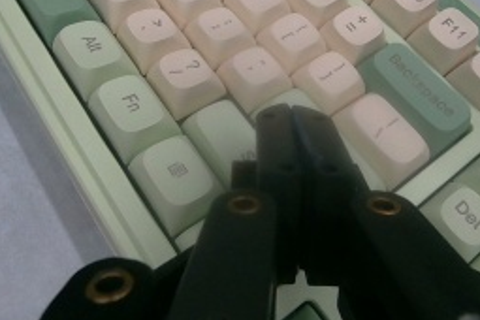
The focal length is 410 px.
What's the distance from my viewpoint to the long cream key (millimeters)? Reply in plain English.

Seen from the camera, the long cream key lies at a depth of 116 millimeters.

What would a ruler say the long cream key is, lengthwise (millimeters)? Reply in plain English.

Measured end to end, the long cream key is approximately 25 millimeters.

